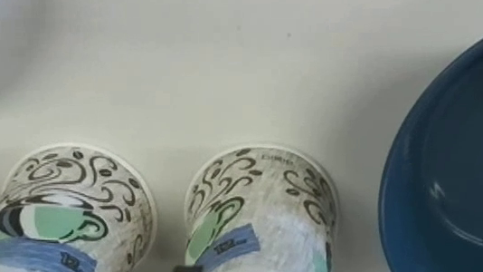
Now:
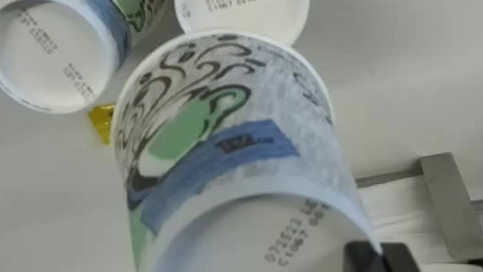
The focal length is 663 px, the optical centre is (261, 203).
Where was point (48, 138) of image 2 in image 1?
out of view
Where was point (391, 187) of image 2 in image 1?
out of view
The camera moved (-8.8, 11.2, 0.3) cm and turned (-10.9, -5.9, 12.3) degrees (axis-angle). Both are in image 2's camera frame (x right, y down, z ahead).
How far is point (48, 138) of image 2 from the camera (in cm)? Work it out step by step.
Match in image 1: out of view, so can't triangulate
Depth ~ 47.3 cm
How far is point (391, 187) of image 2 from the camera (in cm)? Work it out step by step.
Match in image 1: out of view, so can't triangulate
Depth ~ 48.4 cm
